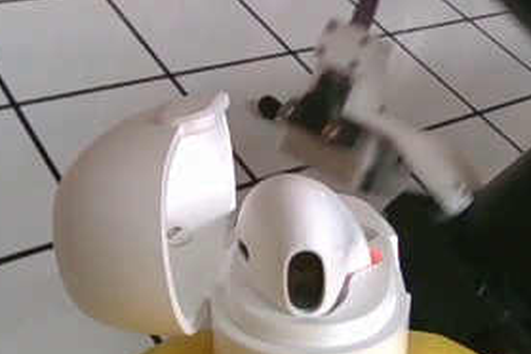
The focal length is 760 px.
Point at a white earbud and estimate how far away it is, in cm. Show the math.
Position in the image: (301, 242)
Edge pixels: (250, 195), (341, 287)
Size in the image = √((341 − 250)² + (287 − 195)²) = 129 px
Real size ≈ 1.3 cm
Distance = focal length × real size / size in the image = 760 × 1.3 / 129 = 7.7 cm
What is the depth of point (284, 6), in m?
0.59
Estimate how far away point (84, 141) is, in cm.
41.1
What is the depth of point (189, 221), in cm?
10.5
